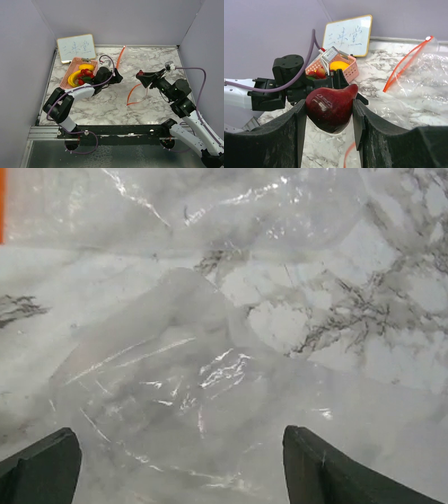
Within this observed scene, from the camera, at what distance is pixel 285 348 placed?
0.344 metres

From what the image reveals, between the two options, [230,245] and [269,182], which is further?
[269,182]

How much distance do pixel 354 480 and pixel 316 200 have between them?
34.8 centimetres

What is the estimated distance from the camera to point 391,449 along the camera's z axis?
1.315ft

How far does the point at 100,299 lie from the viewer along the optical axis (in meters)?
0.259

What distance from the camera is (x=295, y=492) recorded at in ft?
0.443

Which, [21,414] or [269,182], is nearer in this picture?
[21,414]

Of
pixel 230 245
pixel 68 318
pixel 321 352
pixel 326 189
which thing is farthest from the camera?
pixel 326 189

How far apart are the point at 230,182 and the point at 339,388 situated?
0.607 feet

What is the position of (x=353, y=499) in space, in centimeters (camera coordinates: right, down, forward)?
(2.5, 3.2, 8.4)

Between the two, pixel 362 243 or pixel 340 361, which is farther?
pixel 362 243

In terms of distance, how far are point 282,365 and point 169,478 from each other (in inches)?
4.98

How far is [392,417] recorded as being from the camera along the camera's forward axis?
411 millimetres

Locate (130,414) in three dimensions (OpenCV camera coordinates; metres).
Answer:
(-0.055, 0.046, 0.255)

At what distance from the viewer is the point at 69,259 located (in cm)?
25.3

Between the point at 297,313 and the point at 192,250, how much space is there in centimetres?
10.3

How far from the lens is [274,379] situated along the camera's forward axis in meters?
0.331

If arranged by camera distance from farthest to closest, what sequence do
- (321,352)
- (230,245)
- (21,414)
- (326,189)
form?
(326,189) → (321,352) → (230,245) → (21,414)

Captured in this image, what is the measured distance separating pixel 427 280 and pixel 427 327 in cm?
5.6

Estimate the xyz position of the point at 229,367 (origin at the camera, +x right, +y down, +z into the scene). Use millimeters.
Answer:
(4, 22, 307)

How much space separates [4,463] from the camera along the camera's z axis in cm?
10.3

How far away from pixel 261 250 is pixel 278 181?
0.228ft

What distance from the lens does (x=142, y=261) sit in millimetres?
282
